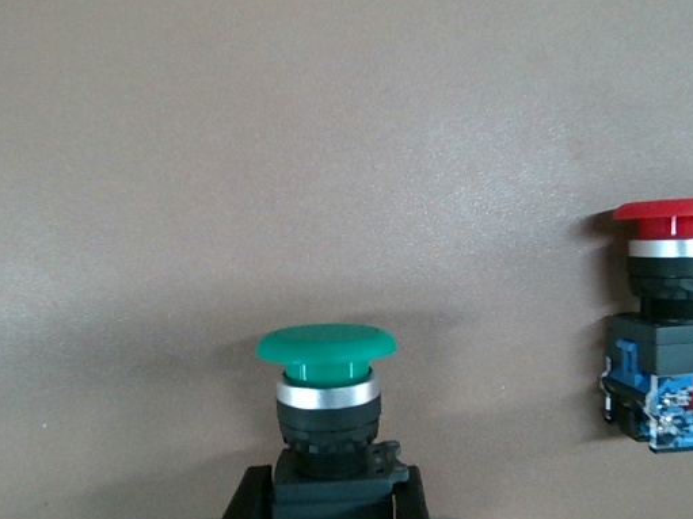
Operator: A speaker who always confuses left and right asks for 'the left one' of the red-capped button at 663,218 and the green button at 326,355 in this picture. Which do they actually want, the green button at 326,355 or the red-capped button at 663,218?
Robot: the red-capped button
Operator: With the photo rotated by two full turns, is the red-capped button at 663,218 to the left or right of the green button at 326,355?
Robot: right
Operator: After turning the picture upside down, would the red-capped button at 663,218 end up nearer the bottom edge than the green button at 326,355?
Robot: yes
